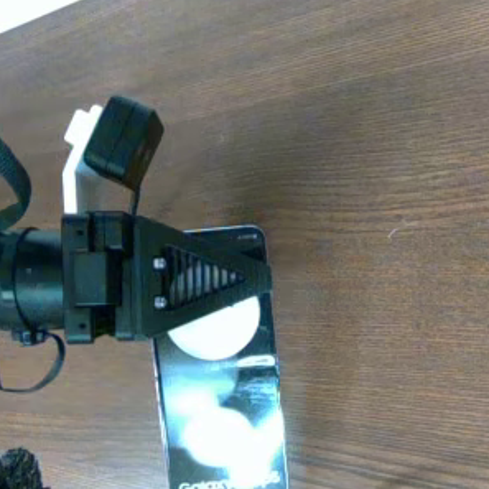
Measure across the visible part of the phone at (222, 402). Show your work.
Physical size ≈ 7.5 cm
Opposite edges: (161, 410), (278, 396)
Size in the image = √((278 - 161)² + (410 - 396)²) = 118 px
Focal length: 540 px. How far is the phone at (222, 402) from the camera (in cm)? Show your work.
Depth = focal length × physical size / size in the image = 540 × 7.5 / 118 = 34.3 cm
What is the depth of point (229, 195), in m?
0.394
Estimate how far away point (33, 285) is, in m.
0.264
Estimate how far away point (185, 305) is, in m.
0.293
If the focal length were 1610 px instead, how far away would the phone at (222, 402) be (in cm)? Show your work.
Depth = focal length × physical size / size in the image = 1610 × 7.5 / 118 = 102.3 cm
